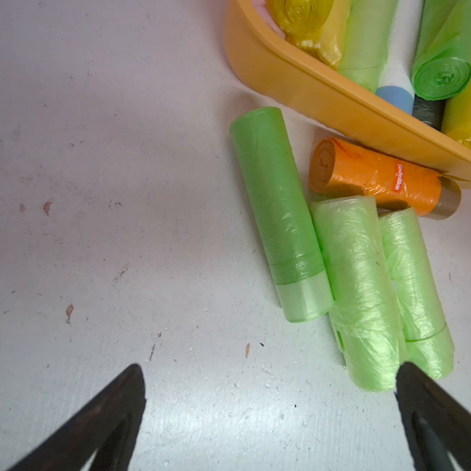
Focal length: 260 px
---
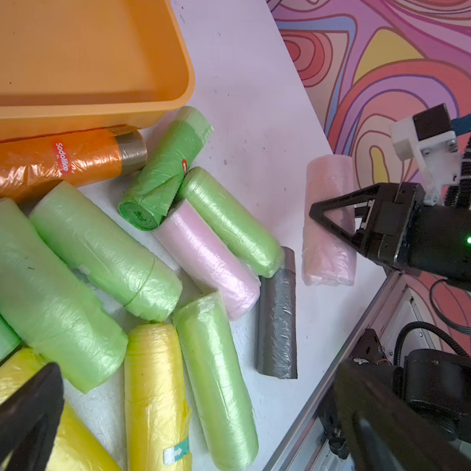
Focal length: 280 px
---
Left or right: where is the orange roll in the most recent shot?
left
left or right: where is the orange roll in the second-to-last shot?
right
